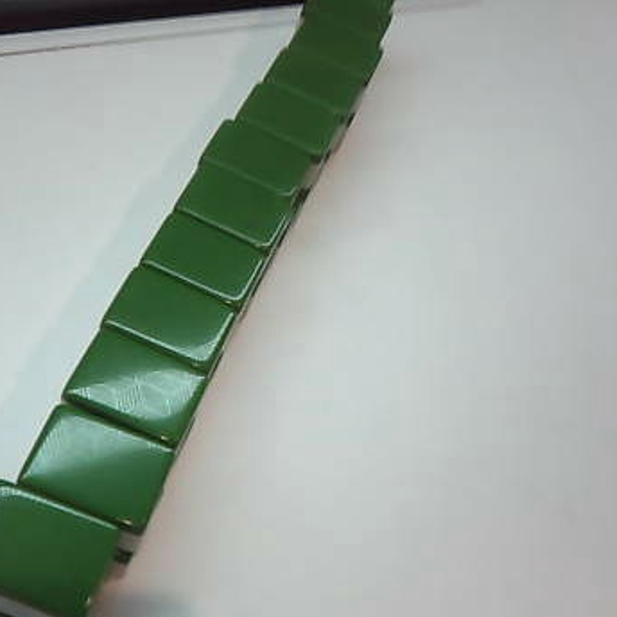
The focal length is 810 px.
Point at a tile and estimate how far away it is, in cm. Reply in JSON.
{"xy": [88, 463], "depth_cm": 26.3}
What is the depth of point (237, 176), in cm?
34.6
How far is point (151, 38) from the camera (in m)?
0.46
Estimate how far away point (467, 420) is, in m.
0.36
